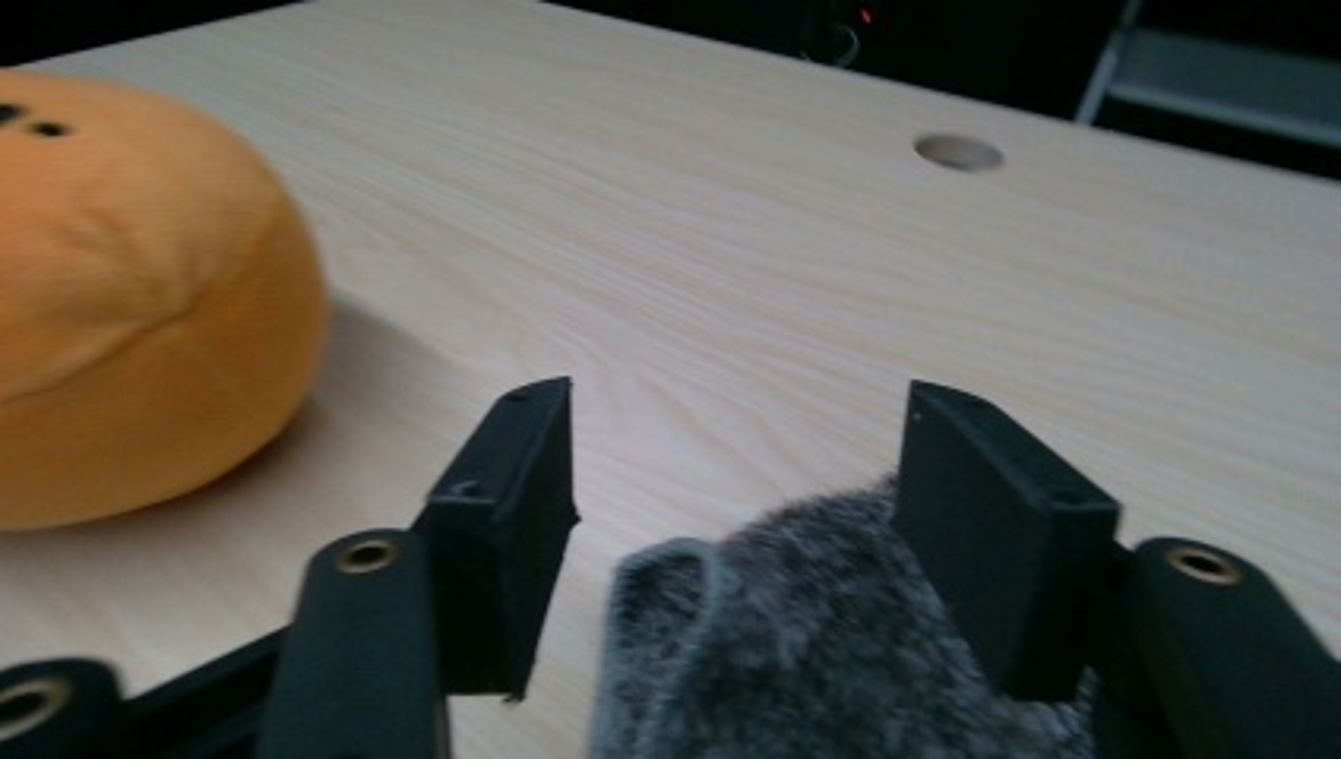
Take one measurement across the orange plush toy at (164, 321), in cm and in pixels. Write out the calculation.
True span ≈ 10.4 cm
Edge pixels: (164, 99), (164, 498)
Apparent span = 498 - 99 = 399 px
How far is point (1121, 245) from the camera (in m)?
0.317
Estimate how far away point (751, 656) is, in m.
0.140
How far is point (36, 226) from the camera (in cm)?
14.4
